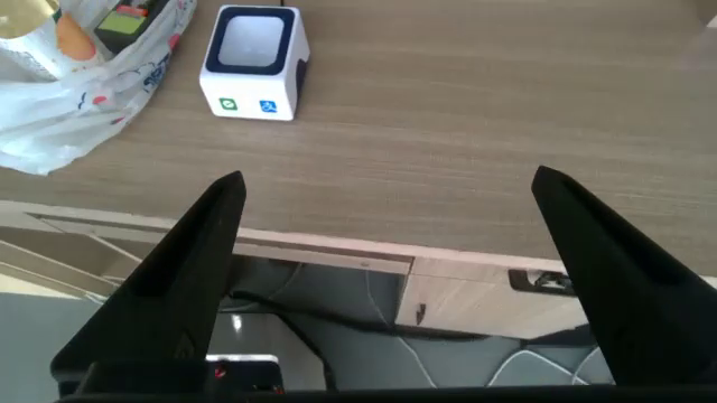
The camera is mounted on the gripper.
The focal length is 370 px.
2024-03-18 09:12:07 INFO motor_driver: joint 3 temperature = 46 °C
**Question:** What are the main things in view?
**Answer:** Plastic bag with items, small boxy device, counter, drawer, cables, gripper fingers

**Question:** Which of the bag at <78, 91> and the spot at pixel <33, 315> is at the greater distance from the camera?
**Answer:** the spot at pixel <33, 315>

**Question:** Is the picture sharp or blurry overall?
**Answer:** Blurry

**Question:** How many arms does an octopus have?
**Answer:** Eight

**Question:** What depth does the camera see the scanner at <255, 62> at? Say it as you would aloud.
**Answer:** fifteen inches

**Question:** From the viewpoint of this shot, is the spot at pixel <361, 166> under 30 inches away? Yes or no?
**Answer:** yes

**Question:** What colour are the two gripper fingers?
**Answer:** Black

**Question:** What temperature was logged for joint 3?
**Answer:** 46 °C

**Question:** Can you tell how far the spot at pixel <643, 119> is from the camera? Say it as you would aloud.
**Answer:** seventeen inches

